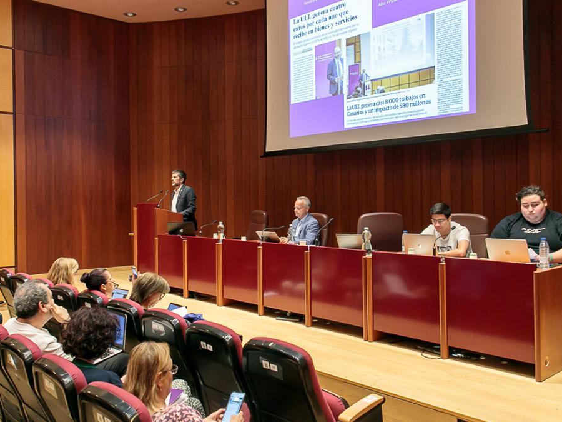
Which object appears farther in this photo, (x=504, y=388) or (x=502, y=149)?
(x=502, y=149)

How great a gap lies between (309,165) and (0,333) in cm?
492

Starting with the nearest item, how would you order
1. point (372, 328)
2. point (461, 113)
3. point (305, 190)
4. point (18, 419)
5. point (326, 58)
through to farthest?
point (18, 419) < point (372, 328) < point (461, 113) < point (326, 58) < point (305, 190)

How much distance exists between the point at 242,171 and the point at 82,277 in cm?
408

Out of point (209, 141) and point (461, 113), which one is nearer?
point (461, 113)

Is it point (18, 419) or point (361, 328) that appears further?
point (361, 328)

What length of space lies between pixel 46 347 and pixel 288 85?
4.56m

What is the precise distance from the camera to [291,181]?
6.89 meters

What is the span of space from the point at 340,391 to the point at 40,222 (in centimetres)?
555

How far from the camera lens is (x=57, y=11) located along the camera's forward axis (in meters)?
7.08

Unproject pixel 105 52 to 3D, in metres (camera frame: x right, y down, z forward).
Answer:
(-2.65, -2.38, 7.58)

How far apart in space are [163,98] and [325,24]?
124 inches

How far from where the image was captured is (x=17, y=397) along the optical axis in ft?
6.91

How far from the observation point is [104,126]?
760cm

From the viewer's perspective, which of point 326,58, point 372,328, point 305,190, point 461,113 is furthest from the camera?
point 305,190

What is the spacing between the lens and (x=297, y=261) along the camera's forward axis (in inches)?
161

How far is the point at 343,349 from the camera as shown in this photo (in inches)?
134

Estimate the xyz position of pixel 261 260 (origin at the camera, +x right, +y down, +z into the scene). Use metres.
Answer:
(-0.17, 0.42, 4.36)

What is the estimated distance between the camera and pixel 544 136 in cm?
471

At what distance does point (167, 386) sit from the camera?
173cm

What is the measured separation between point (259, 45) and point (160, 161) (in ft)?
7.54

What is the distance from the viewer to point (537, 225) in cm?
345

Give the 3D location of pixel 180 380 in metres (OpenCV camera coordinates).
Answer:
(-0.44, 0.75, 2.24)
